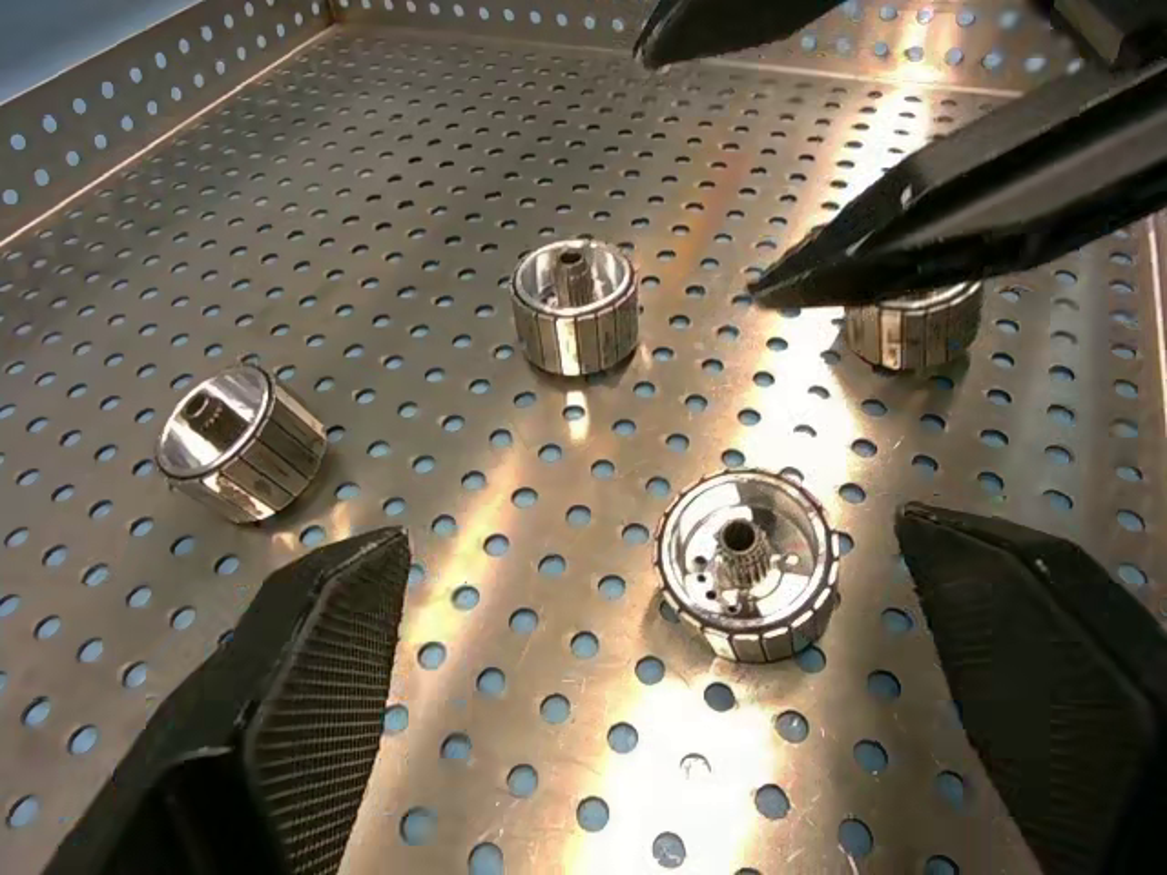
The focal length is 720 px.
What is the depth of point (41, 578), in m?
0.185
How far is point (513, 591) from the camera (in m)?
0.170
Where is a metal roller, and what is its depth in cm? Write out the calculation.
Location: (573, 290)
Edges: (513, 307), (637, 307)
Span in the image = 637 - 513 = 124 px
True span ≈ 3.5 cm
Distance = focal length * true span / span in the image = 720 * 3.5 / 124 = 20.3 cm
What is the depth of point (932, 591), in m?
0.095
